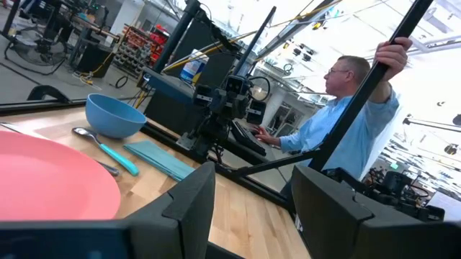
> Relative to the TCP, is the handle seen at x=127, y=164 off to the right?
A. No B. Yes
A.
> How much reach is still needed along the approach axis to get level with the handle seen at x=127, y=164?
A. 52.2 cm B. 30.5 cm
B.
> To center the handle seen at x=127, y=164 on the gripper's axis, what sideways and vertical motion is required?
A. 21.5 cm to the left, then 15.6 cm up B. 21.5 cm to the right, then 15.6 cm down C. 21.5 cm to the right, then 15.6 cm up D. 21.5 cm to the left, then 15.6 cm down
D.
